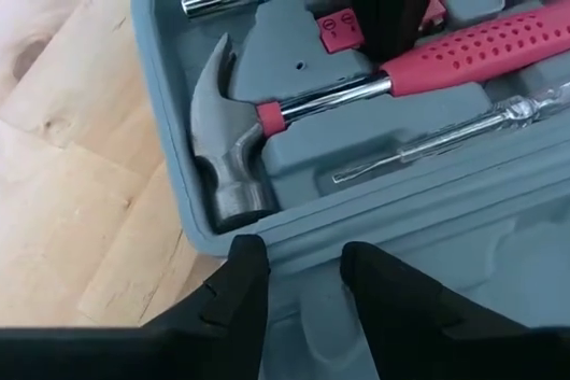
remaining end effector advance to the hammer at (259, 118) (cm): 2.0
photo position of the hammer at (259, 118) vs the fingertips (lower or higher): higher
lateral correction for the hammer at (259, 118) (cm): 1.8 left
